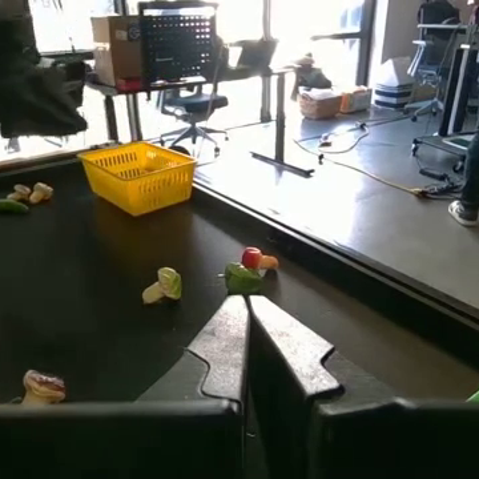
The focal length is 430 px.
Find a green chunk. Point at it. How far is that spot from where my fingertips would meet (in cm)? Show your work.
Where the fingertips would meet: at (253, 314), depth ≈ 10.9 cm
Green chunk: at (244, 280), depth ≈ 38.3 cm
Forward = object depth - fingertip depth = 38.3 - 10.9 = 27.4 cm
Right of the fingertips ≈ 1.8 cm
Down from the fingertips ≈ 1.6 cm
Straight-line distance = √(forward² + right² + down²) = √(27.4² + 1.8² + 1.6²) = 27.5 cm
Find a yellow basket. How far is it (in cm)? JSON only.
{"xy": [145, 190], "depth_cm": 54.7}
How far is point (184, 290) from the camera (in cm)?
40.5
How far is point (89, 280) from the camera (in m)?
0.43
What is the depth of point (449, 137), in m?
3.55
